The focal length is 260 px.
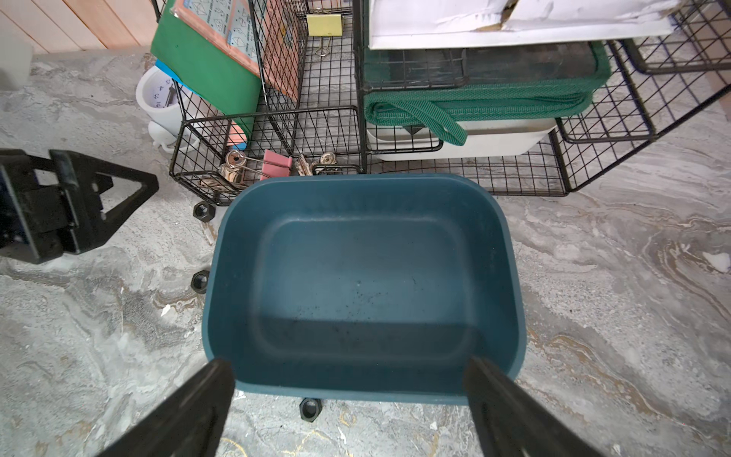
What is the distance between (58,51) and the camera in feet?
1.605

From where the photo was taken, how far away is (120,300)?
11.46 inches

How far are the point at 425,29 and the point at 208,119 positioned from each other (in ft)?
0.743

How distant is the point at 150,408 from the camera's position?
0.824ft

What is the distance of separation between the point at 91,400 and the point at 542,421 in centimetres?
38.6

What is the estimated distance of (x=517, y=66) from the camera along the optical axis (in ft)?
0.624

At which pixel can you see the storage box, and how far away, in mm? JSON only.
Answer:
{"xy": [358, 181], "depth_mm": 239}

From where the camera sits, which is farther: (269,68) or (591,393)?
(269,68)

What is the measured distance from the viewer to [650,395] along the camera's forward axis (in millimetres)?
219

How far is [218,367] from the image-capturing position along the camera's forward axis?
0.087 m

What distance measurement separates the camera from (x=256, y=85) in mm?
323

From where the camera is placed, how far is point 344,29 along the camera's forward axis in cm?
39.7

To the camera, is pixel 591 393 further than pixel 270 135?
No

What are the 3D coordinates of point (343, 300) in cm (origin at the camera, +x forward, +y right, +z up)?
(26.6, -0.9, -7.3)

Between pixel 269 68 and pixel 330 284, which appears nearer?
pixel 330 284

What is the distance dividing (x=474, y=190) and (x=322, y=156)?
6.64 inches

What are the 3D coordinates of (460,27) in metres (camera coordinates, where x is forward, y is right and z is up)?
(0.154, 0.066, 0.111)

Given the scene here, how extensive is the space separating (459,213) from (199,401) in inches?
9.66

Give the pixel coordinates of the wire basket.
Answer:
(324, 130)
